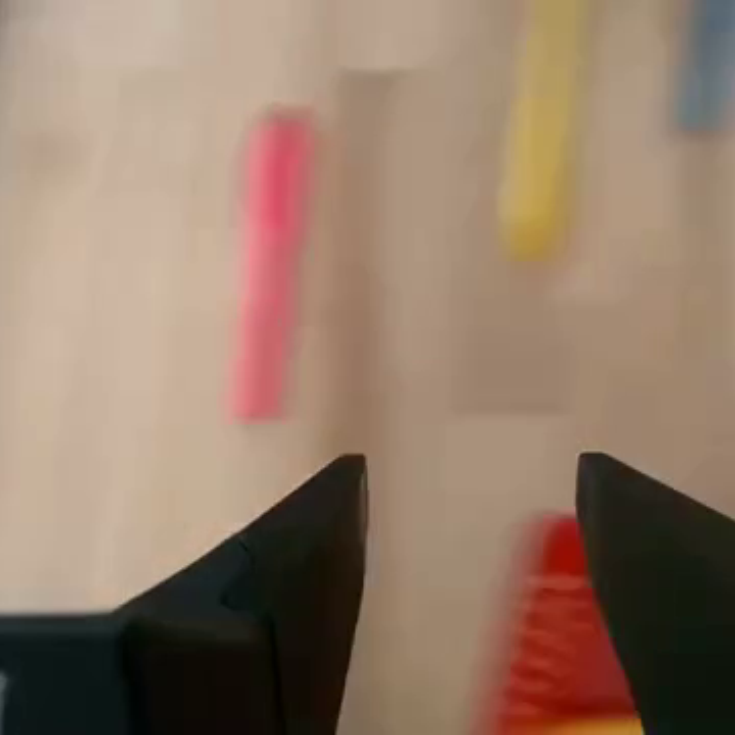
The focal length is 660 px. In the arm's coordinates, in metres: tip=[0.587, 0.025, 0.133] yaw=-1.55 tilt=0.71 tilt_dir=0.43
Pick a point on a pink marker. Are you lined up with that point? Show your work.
Pink marker: at (282, 135)
Spot straight below the gripper: (569, 531)
Gap right in the picture ≈ -0.109 m
Gap up in the picture ≈ 0.168 m
Picture right, in the arm's axes = (cos(yaw), sin(yaw)) = (cos(-1.55), sin(-1.55)) = (0.021, -1.000)
Picture up, in the arm's axes = (-sin(yaw), cos(yaw)) = (1.000, 0.021)
Move = gap right × picture right + gap up × picture up = -0.109 × (0.021, -1.000) + 0.168 × (1.000, 0.021) = (0.166, 0.113) m
New position = tip + move = (0.587, 0.025) + (0.166, 0.113) = (0.753, 0.138) m
Distance to move = √(0.166² + 0.113²) = 0.201 m
Lined up (within 0.02 m)? 0.201 ≥ 0.02, so no
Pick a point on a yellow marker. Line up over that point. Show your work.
Yellow marker: at (531, 197)
Spot straight below the gripper: (569, 531)
Gap right in the picture ≈ -0.004 m
Gap up in the picture ≈ 0.120 m
Picture right, in the arm's axes = (cos(yaw), sin(yaw)) = (cos(-1.55), sin(-1.55)) = (0.021, -1.000)
Picture up, in the arm's axes = (-sin(yaw), cos(yaw)) = (1.000, 0.021)
Move = gap right × picture right + gap up × picture up = -0.004 × (0.021, -1.000) + 0.120 × (1.000, 0.021) = (0.120, 0.007) m
New position = tip + move = (0.587, 0.025) + (0.120, 0.007) = (0.707, 0.032) m
Distance to move = √(0.120² + 0.007²) = 0.120 m
Already lined up (within 0.02 m)? 0.120 ≥ 0.02, so no
